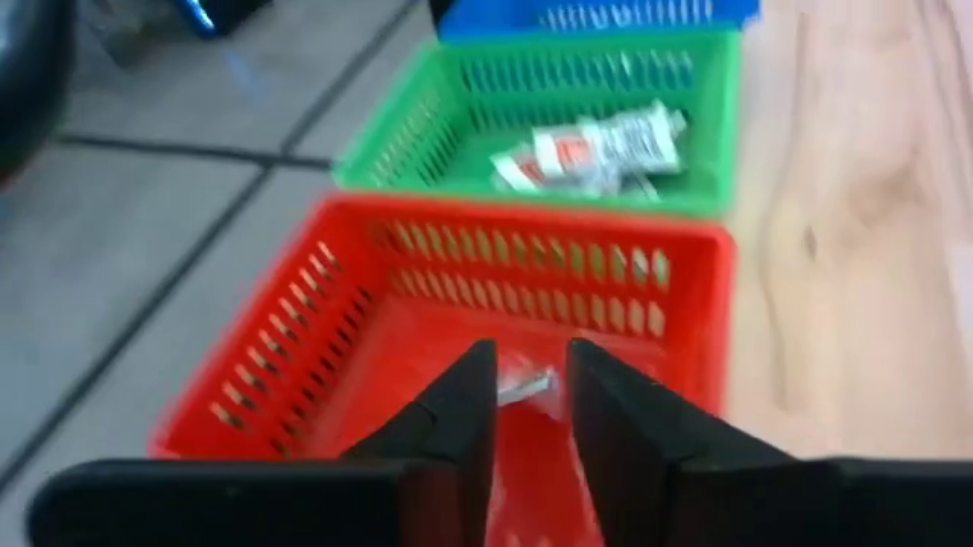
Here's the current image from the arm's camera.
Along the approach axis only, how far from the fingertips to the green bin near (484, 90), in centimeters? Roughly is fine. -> Ignoring sideways offset, the green bin near (484, 90) is ahead of the fingertips along the gripper's axis by 19 cm.
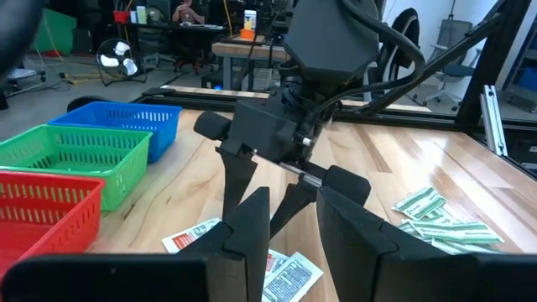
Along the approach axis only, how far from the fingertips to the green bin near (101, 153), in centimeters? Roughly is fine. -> Ignoring sideways offset, the green bin near (101, 153) is ahead of the fingertips along the gripper's axis by 25 cm.
